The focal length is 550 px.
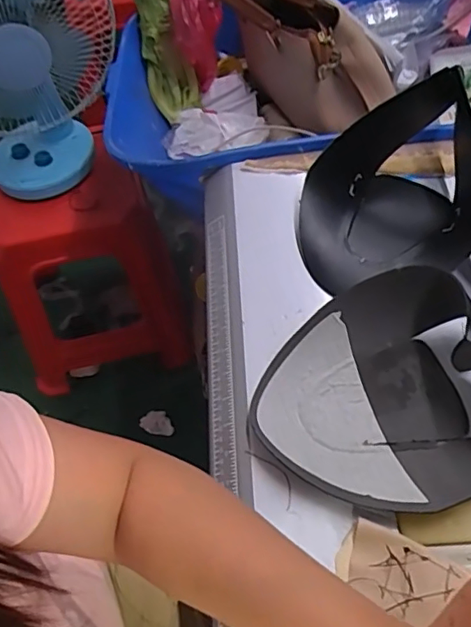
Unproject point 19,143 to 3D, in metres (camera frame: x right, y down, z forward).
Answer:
(-0.415, -0.327, 1.041)

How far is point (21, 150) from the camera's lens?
41.62 inches

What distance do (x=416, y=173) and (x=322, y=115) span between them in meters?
0.261

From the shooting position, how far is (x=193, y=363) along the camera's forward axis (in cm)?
133.6

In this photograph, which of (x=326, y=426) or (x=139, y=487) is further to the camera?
(x=326, y=426)

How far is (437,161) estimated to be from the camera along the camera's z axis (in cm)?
64.9

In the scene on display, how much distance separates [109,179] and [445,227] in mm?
681

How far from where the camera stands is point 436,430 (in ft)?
1.513

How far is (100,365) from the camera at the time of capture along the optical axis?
4.251 feet

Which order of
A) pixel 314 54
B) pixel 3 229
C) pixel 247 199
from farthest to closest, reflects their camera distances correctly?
pixel 3 229 > pixel 314 54 > pixel 247 199

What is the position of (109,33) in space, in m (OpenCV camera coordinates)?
(-0.198, -0.439, 0.861)

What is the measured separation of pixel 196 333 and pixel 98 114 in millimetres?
521

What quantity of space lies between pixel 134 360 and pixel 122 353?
0.117 feet

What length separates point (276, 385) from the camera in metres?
0.488

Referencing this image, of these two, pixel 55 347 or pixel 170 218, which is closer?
pixel 55 347

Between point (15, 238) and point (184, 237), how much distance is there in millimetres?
676

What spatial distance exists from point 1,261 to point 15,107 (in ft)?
0.963

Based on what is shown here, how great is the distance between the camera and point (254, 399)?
0.480m

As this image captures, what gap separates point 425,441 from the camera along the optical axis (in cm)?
45.4

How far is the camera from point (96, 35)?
2.843 ft

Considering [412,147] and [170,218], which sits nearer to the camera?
[412,147]

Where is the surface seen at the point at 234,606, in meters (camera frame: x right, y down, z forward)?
(-0.001, 0.154, 0.286)

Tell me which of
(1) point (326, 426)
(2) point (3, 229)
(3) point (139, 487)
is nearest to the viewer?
(3) point (139, 487)
